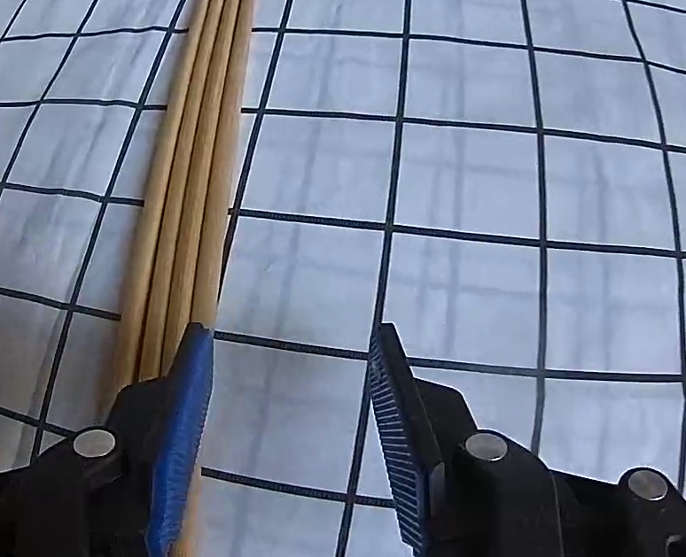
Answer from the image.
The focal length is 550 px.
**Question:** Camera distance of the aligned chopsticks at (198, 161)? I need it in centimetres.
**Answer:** 16.7 cm.

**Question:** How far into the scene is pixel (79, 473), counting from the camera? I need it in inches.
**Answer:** 2.8 in.

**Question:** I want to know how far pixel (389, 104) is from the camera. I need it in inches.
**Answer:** 6.9 in.

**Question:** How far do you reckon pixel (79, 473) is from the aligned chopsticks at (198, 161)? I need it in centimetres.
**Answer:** 11.8 cm.

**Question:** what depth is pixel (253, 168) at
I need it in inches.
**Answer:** 6.7 in.

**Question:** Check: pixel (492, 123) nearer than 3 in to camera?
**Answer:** No.

